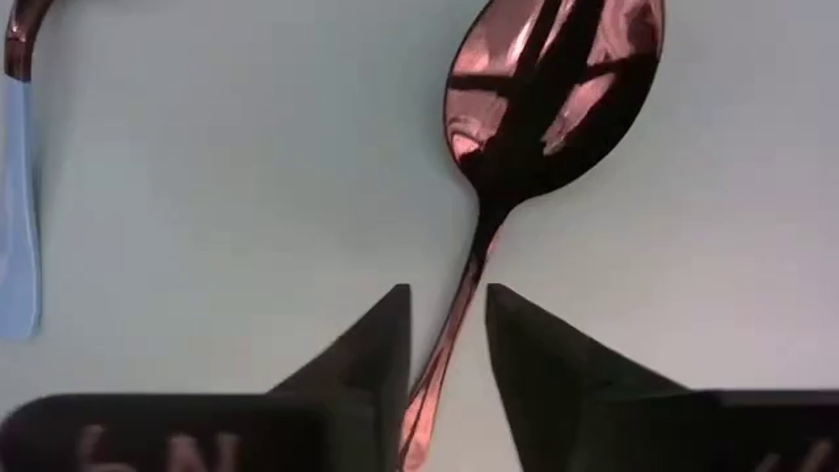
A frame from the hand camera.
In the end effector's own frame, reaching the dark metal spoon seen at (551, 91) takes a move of 2 centimetres right, 5 centimetres up and 1 centimetre back.
